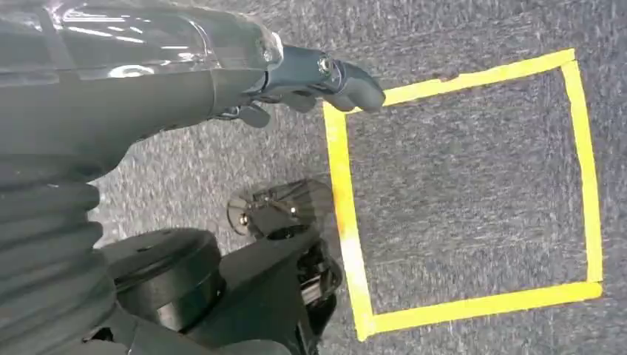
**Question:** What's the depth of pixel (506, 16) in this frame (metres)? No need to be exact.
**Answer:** ~0.43 m

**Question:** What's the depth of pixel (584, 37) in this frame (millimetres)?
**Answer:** ~433 mm

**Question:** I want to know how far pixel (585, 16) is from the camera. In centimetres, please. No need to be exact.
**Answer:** ~43 cm

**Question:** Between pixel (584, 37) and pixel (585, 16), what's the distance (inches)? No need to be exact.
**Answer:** ~1 in

